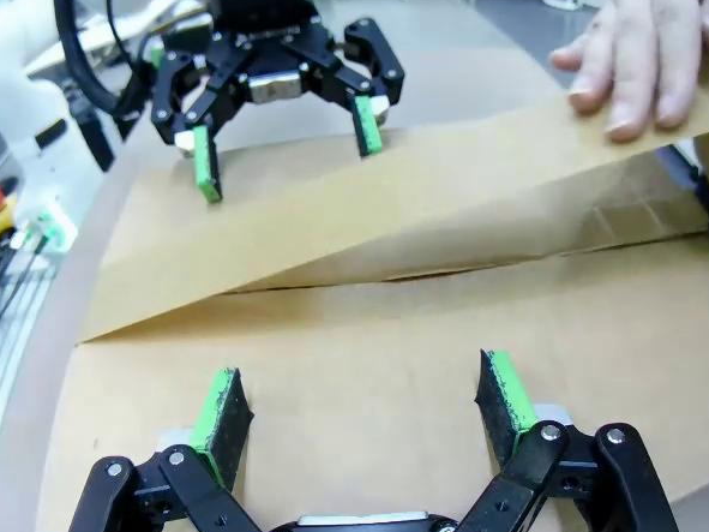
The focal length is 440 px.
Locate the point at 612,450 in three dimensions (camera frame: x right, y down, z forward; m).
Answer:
(0.058, 0.041, 0.079)

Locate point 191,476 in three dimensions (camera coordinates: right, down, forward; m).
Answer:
(-0.036, 0.047, 0.085)

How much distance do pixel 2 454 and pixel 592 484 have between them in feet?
1.123

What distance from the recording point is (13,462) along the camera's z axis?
21.2 cm

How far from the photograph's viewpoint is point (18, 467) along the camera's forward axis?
0.211 metres

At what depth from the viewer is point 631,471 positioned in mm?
72

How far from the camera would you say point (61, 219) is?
20.12 inches

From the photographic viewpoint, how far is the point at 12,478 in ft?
0.669

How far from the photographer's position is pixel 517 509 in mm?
70

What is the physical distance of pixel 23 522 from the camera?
0.186 m

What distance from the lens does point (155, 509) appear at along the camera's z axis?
87 mm

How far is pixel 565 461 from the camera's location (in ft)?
0.277

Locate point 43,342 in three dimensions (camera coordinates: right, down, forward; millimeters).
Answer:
(-253, 62, 288)
